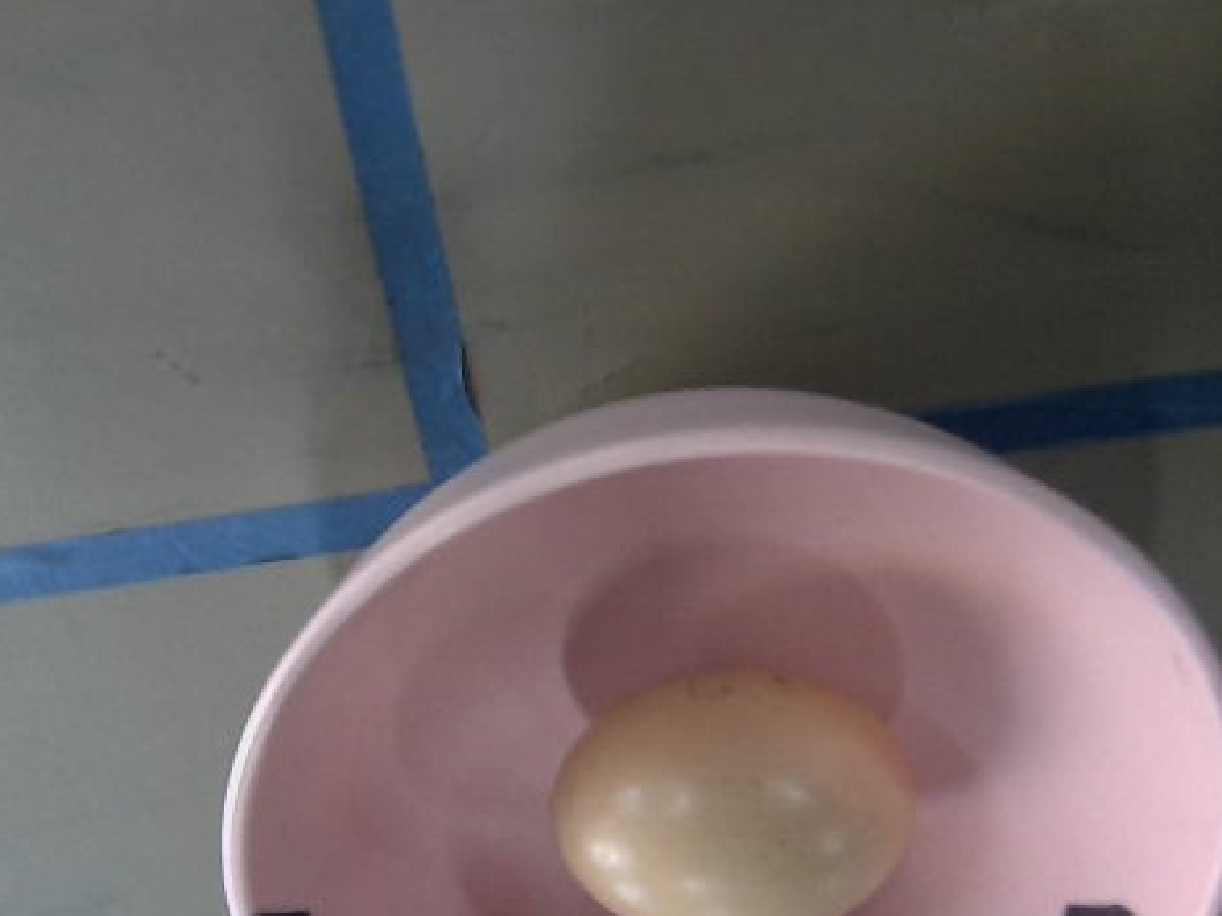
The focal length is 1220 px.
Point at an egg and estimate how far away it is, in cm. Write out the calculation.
Pixel: (732, 806)
Endpoints: (552, 807), (911, 807)
Span in pixels = 911 - 552 = 359 px
Actual span: about 5.7 cm
Depth = focal length * actual span / span in pixels = 1220 * 5.7 / 359 = 19.4 cm
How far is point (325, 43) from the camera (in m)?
0.167
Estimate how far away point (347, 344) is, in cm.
18.5
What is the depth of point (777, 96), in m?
0.171
